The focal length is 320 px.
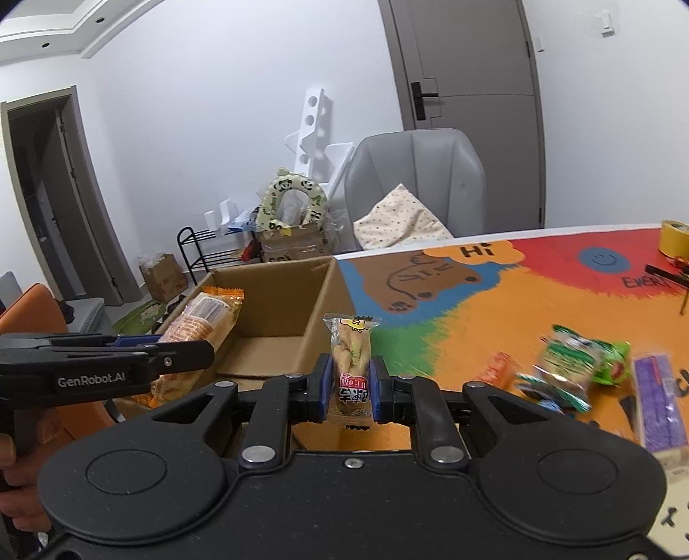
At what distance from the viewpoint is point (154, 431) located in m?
0.057

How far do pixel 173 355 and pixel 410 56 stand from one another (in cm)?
197.6

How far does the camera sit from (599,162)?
1059mm

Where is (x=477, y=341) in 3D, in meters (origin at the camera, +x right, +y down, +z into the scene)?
(0.136, 0.062, 0.327)

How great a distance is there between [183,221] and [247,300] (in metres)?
2.254

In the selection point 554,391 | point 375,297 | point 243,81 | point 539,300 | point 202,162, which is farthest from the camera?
point 202,162

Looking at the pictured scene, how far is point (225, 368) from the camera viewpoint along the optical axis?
0.351m

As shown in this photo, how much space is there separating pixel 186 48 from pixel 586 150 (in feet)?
8.245

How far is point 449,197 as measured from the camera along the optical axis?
1.030 metres

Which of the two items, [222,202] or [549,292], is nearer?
[549,292]

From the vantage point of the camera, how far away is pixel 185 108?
5.849ft

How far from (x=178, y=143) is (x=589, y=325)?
8.082ft

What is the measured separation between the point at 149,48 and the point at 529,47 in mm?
2594

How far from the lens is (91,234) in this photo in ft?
6.970

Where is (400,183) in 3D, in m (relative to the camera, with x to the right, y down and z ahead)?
(0.168, -0.354, 1.079)

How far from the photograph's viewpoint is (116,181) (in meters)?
2.093

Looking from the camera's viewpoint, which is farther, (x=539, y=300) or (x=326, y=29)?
(x=326, y=29)

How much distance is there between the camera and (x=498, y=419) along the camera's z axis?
69 millimetres

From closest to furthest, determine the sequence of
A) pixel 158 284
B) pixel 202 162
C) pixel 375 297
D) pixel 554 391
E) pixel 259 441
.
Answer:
pixel 259 441 < pixel 554 391 < pixel 375 297 < pixel 202 162 < pixel 158 284

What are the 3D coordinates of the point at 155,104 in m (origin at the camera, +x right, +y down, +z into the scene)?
(-1.447, -1.324, 1.763)

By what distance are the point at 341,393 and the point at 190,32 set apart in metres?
2.507

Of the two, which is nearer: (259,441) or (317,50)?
(259,441)

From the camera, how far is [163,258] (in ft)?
7.459
